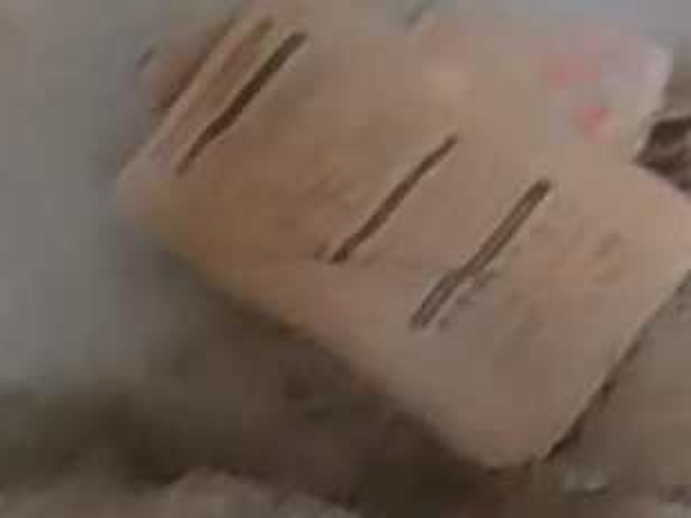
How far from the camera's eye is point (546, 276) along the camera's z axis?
1704 millimetres

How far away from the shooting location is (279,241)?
1754mm

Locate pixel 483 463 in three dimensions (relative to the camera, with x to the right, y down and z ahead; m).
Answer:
(0.143, 0.213, 1.731)

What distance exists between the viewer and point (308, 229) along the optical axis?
1.761m

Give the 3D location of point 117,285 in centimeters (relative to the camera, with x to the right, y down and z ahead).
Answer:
(-26.0, 3.1, 185.0)

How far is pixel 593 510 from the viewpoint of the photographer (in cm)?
168.4

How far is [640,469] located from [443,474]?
0.202 m

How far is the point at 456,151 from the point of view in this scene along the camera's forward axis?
1.774 m

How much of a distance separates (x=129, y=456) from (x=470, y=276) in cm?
41.7

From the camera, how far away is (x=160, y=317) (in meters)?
1.859

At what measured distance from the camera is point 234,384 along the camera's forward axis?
1.636 meters

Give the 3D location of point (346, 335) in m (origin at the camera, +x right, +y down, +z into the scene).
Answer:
(0.001, 0.081, 1.748)

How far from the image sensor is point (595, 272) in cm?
171.6

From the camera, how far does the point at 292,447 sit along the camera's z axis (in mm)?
1650

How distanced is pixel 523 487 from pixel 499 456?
0.214ft

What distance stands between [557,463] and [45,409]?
53.9 cm

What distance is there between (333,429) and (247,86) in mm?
380

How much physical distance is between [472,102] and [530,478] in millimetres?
404
